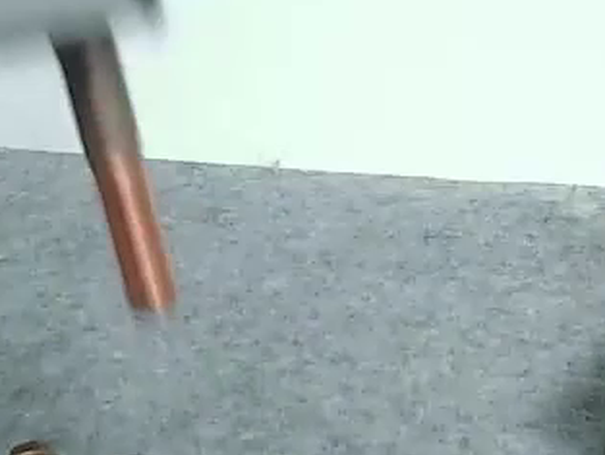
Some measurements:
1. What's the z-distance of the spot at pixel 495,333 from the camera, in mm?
317
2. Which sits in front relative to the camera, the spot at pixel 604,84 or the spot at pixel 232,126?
spot at pixel 604,84
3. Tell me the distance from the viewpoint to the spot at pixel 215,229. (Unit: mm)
400
